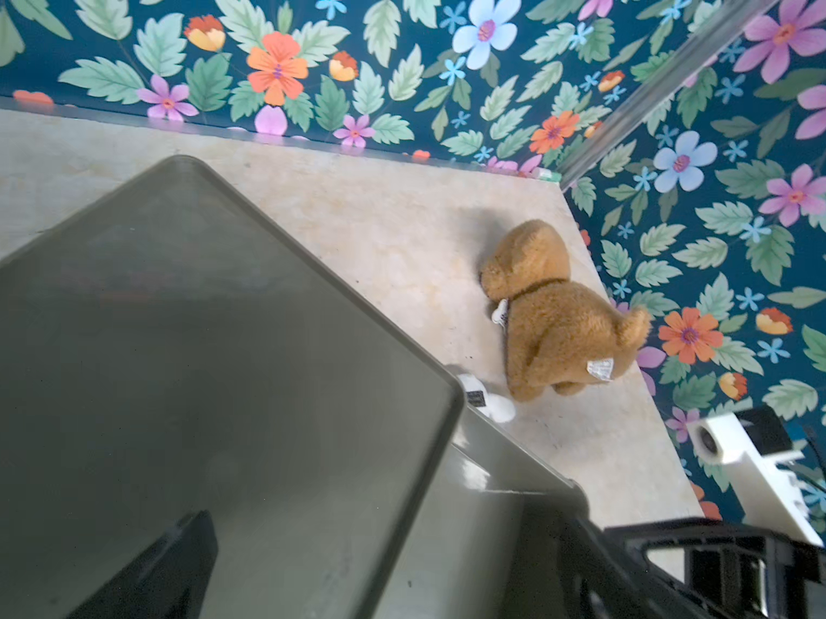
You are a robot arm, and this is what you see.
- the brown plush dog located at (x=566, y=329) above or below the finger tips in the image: above
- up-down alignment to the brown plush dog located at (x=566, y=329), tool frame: down: 10.6 centimeters
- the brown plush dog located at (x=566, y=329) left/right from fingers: right: 20.8 centimeters
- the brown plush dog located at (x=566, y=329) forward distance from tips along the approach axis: 31.3 centimeters
